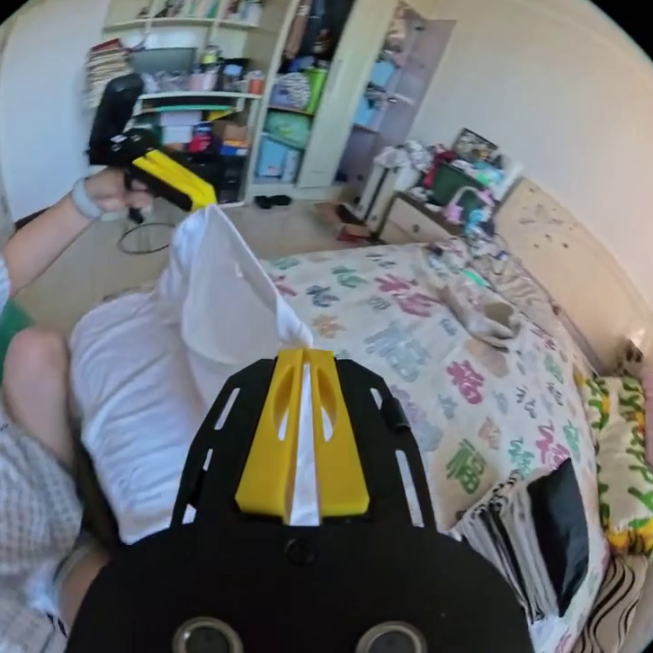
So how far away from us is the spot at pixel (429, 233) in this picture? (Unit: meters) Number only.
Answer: 1.55
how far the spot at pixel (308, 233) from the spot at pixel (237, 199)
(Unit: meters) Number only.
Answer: 0.66
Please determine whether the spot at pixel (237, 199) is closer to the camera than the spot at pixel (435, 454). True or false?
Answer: False.
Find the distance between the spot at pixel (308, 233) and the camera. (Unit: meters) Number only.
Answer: 1.85
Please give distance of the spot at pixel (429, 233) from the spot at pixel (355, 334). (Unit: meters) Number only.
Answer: 1.31
